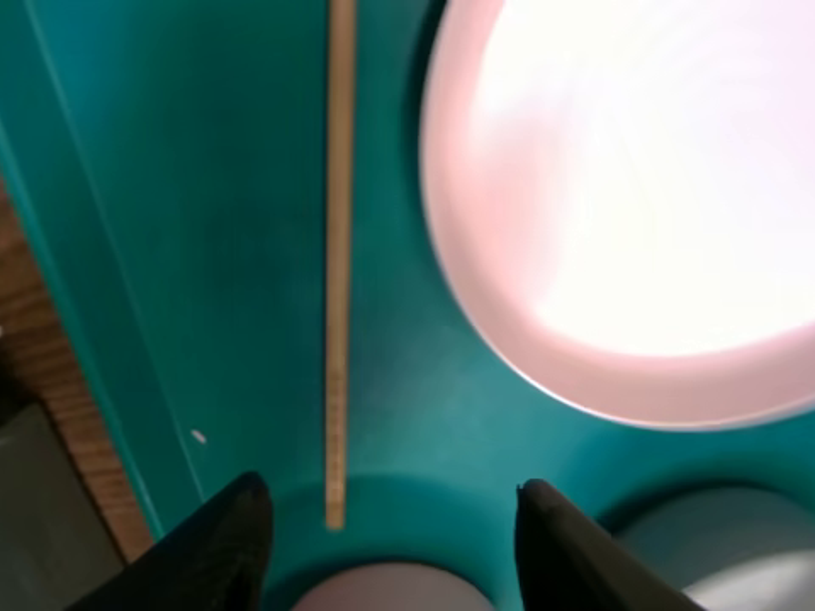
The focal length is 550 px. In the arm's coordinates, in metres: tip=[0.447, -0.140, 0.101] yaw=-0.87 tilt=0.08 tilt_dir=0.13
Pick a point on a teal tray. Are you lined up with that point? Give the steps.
Teal tray: at (150, 107)
Spot straight below the gripper: (381, 300)
Offset right in the picture ≈ -0.065 m
Offset up in the picture ≈ 0.059 m
Picture right, in the arm's axes = (cos(yaw), sin(yaw)) = (cos(-0.87), sin(-0.87)) = (0.645, -0.764)
Picture up, in the arm's axes = (-sin(yaw), cos(yaw)) = (0.764, 0.645)
Move = offset right × picture right + offset up × picture up = -0.065 × (0.645, -0.764) + 0.059 × (0.764, 0.645) = (0.003, 0.088) m
Target = tip + move = (0.447, -0.140) + (0.003, 0.088) = (0.450, -0.052) m
Length of the move = √(0.003² + 0.088²) = 0.088 m
Lined up (within 0.02 m)? 0.088 ≥ 0.02, so no
